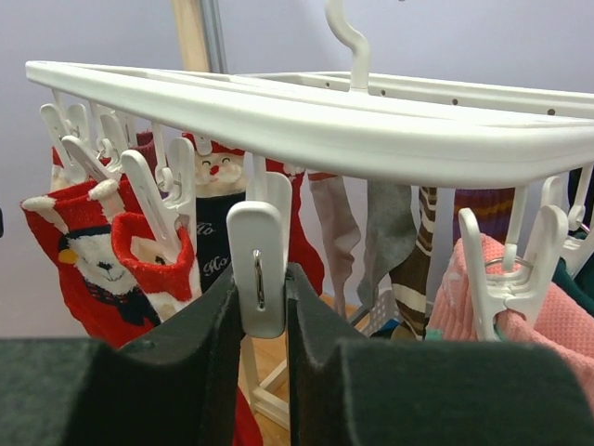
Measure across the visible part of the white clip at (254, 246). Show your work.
Actual span ≈ 1.7 cm
Edges: (229, 245), (287, 248)
Span in pixels = √((287 − 229)² + (248 − 245)²) = 58 px
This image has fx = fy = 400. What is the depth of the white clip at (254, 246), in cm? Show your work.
Distance from the camera = focal length × actual span / span in pixels = 400 × 1.7 / 58 = 11.7 cm
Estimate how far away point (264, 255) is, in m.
0.118
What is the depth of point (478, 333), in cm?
13.3
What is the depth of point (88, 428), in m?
0.034
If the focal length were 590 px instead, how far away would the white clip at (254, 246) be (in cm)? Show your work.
Distance from the camera = focal length × actual span / span in pixels = 590 × 1.7 / 58 = 17.3 cm
